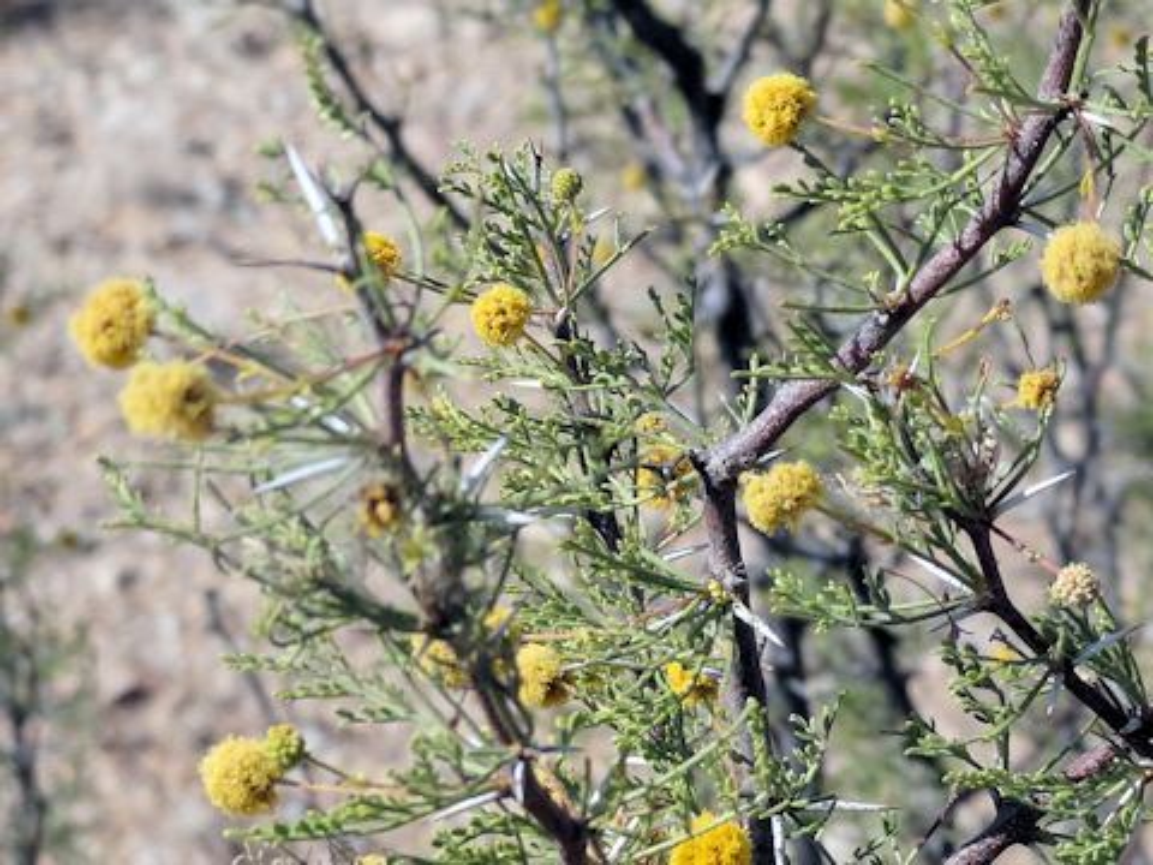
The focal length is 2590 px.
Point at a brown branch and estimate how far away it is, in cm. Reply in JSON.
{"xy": [741, 647], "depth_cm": 33.8}
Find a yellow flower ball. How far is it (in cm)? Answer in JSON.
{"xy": [169, 400], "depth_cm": 26.0}
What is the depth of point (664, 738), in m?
0.34
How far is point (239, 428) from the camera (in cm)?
26.8
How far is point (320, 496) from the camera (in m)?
0.27
